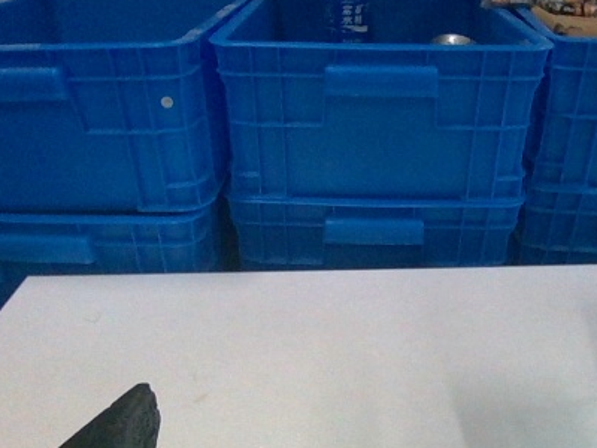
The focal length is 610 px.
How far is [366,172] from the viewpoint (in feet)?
2.001

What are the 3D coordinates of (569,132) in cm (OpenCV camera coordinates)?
(28.3, -9.7, 61.3)

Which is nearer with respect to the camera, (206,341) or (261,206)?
(206,341)

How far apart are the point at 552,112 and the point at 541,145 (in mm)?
36

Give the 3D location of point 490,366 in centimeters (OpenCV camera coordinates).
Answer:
(15.2, 11.3, 46.2)

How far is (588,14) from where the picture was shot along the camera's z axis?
73.0 centimetres

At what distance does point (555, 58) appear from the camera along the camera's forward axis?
0.583 meters

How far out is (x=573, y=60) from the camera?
22.80 inches

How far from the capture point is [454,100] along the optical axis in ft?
1.859

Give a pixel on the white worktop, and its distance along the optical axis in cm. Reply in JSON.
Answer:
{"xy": [314, 390], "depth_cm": 45.0}

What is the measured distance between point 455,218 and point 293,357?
24.5cm

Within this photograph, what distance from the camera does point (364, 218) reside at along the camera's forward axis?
627mm

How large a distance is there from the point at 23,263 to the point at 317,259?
0.975 feet

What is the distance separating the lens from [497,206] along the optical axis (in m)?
0.612

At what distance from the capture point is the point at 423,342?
1.616 ft

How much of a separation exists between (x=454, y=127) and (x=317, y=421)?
31.5 centimetres

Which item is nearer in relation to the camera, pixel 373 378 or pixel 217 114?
pixel 373 378
